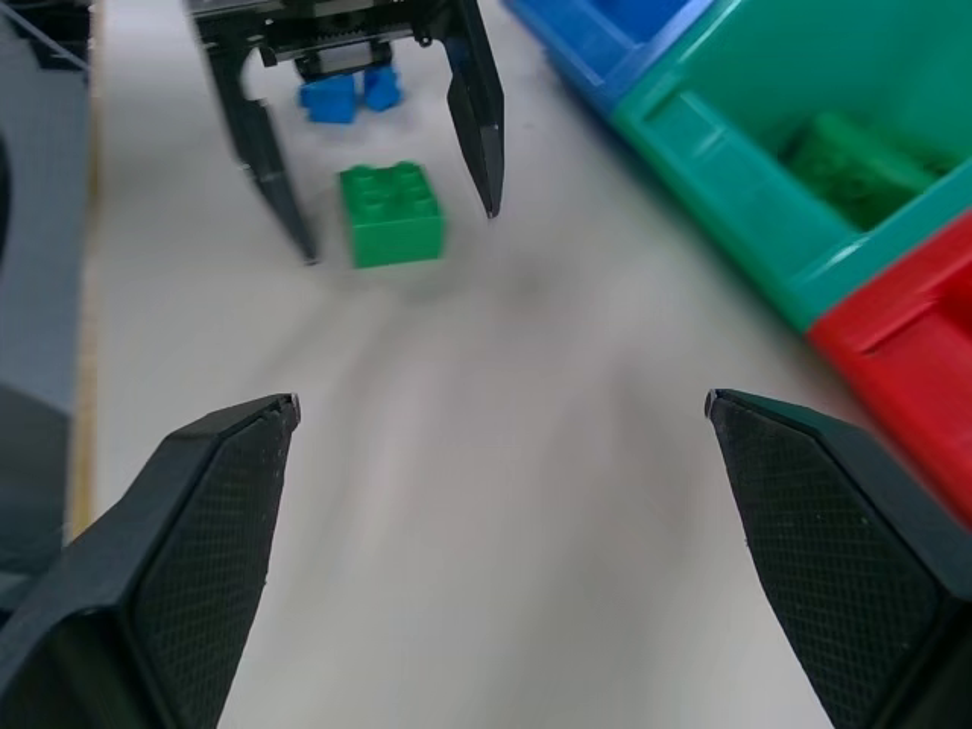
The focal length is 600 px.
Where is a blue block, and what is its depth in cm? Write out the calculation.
Pixel: (328, 99)
Edges: (299, 99), (356, 99)
Apparent size = 356 - 299 = 57 px
True size: about 2.4 cm
Distance from the camera = focal length * true size / apparent size = 600 * 2.4 / 57 = 25.3 cm
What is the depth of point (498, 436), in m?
0.175
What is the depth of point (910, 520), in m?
0.062
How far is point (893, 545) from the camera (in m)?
0.060
